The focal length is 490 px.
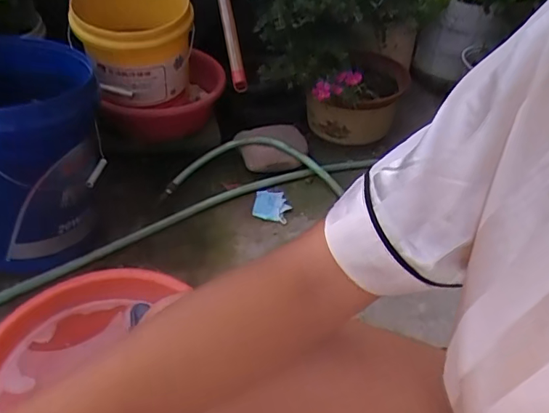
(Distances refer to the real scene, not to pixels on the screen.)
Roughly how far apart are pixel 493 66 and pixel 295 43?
0.867 meters

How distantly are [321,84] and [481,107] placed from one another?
0.846 metres

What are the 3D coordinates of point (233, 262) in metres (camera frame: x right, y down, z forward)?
(-0.086, 0.119, 1.038)

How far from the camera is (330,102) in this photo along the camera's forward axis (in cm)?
110.3

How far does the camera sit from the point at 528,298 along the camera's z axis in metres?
0.254

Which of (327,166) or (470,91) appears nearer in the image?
(470,91)

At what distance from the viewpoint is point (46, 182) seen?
34.51 inches

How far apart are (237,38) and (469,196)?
0.879 m

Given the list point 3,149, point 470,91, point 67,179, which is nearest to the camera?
point 470,91

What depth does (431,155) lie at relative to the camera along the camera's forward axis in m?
0.258

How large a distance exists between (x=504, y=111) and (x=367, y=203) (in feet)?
0.274

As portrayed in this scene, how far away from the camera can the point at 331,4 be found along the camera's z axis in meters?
1.021

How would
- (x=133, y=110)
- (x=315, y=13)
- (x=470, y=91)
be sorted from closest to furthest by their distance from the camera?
(x=470, y=91), (x=315, y=13), (x=133, y=110)

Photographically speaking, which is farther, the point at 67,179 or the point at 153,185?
the point at 153,185

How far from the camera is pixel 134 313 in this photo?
856 millimetres

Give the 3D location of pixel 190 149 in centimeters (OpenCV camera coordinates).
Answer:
(-21.2, -14.4, 124.8)

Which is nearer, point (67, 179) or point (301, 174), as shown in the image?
point (67, 179)

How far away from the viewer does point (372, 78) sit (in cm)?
124.6

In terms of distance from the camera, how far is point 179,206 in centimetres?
117.3

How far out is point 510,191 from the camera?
0.797 ft

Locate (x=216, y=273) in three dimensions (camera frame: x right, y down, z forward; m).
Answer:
(-0.122, 0.139, 1.031)

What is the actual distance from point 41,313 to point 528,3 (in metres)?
1.173

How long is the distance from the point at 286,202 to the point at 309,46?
35.0cm
